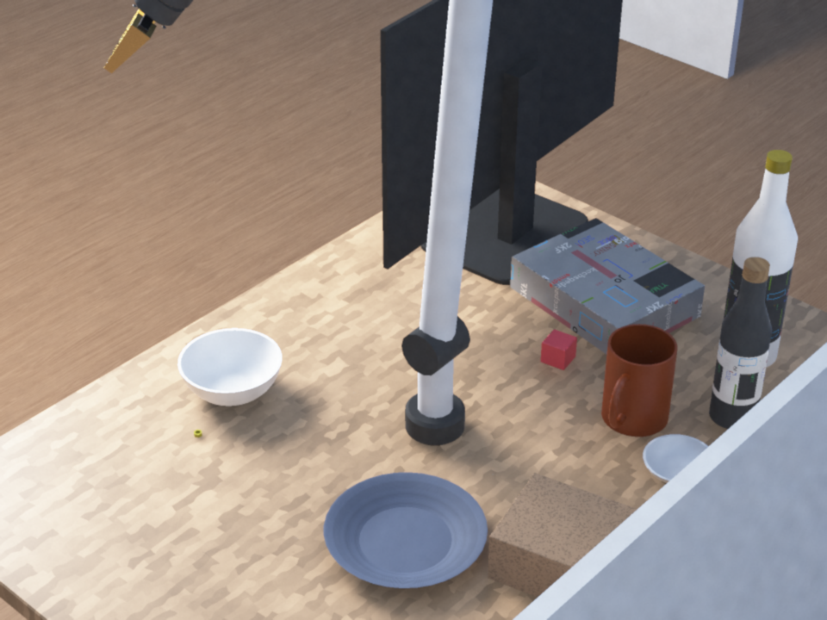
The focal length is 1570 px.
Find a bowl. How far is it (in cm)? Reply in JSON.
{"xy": [230, 366], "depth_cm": 204.2}
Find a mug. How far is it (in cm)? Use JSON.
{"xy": [638, 386], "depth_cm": 189.5}
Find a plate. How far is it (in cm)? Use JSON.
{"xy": [405, 530], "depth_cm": 180.6}
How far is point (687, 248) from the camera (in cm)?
383.2
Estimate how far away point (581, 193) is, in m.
4.034
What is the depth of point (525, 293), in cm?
217.3
